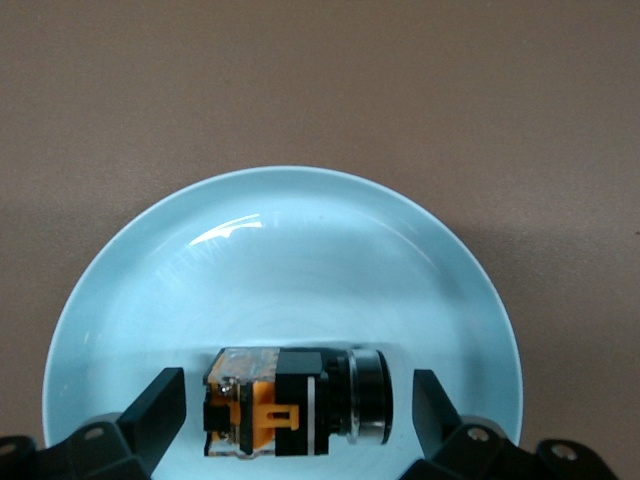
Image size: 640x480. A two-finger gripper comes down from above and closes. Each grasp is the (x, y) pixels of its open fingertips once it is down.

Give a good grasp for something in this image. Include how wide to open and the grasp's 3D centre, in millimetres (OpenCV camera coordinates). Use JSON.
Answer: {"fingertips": [[291, 313], [308, 459]], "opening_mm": 61, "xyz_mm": [-9, 57, 154]}

